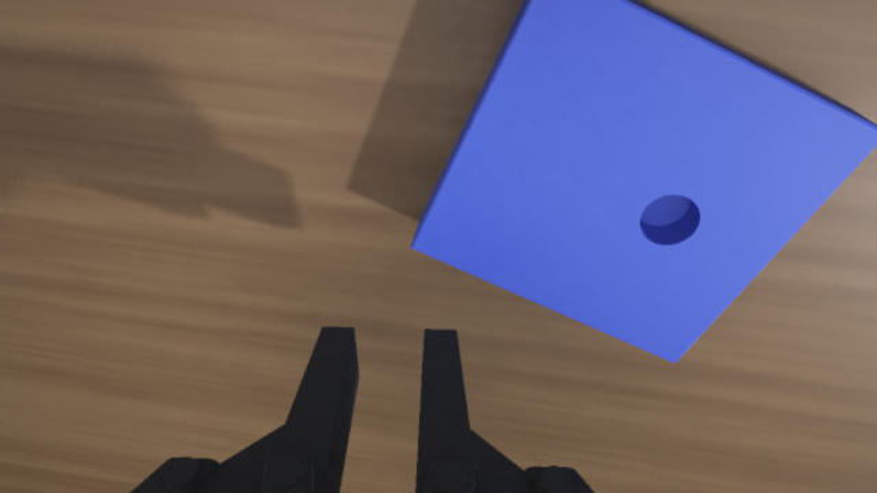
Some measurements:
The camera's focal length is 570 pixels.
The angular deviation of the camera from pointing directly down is 32°.
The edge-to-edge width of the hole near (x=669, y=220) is 11 mm.
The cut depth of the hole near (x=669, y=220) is 8 mm.
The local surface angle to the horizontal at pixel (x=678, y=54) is 0°.
